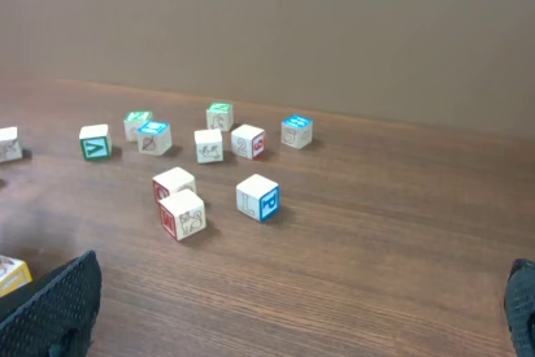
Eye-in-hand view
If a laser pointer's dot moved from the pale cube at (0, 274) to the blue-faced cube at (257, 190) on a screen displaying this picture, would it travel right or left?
right
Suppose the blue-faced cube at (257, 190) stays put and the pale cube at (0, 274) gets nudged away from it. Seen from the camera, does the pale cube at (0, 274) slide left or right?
left
